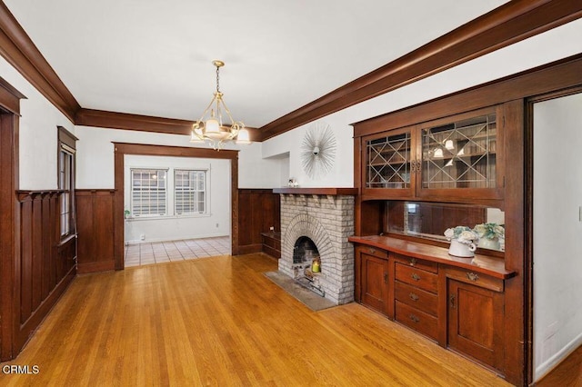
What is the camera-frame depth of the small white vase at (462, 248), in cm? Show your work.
Edges: (448, 247), (475, 251)
Physical span across the view ≈ 24.0 cm
Span in the image = √((475 − 448)² + (251 − 247)²) = 27 px
Focal length ≈ 290 px
Depth = focal length × physical span / span in the image = 290 × 24.0 / 27 = 257.8 cm
